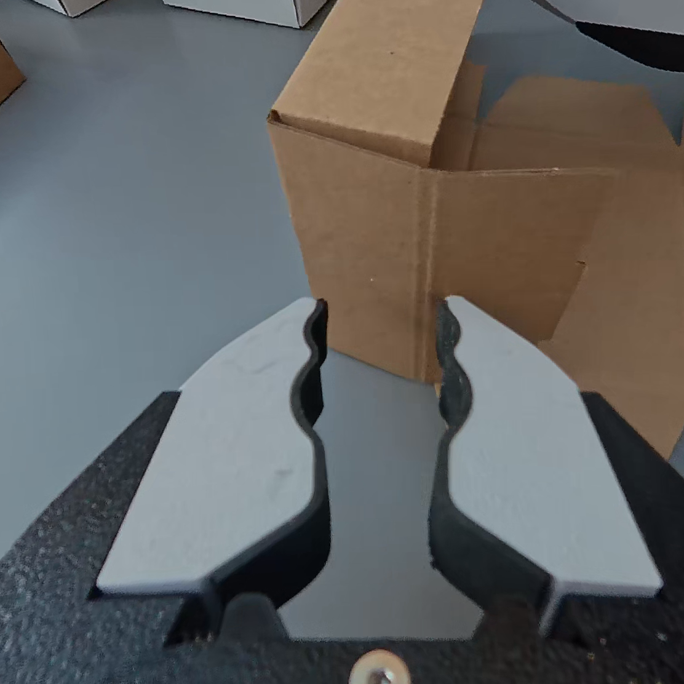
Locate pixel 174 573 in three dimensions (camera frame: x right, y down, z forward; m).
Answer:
(-0.021, 0.029, 0.065)

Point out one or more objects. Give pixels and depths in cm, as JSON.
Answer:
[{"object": "brown cardboard box", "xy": [368, 74], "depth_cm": 12.4}, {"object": "grey table", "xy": [48, 265], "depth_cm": 24.6}]

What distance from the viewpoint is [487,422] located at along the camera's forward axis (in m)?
0.083

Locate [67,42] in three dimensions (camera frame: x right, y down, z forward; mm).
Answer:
(-177, -198, 347)

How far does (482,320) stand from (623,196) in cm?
16.5

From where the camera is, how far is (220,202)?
0.255 meters

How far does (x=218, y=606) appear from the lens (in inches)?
2.53

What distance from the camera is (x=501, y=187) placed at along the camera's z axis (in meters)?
0.112

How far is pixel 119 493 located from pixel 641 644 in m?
0.071

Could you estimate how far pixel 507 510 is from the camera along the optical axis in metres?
0.069

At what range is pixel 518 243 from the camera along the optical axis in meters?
0.126

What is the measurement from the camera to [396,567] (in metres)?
0.160

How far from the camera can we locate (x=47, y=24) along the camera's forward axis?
36.1 centimetres
